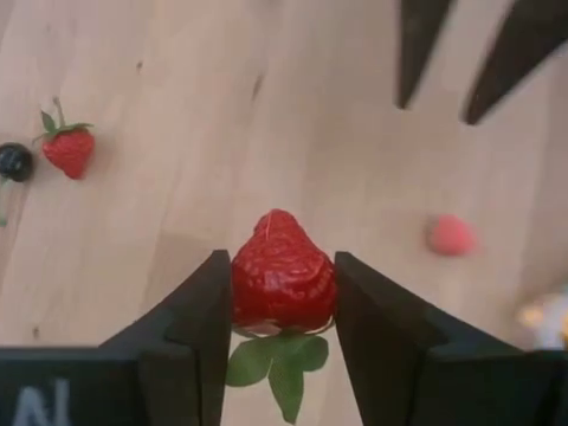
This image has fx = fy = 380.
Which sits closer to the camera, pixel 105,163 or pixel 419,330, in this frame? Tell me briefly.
Between pixel 105,163 and pixel 419,330, the lens is nearest to pixel 419,330.
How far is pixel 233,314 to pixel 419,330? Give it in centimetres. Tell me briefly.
distance from pixel 233,314 to pixel 419,330 is roughly 4.6 centimeters
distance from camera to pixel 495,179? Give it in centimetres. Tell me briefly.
Measured from the camera, pixel 495,179 is 32.4 centimeters away.
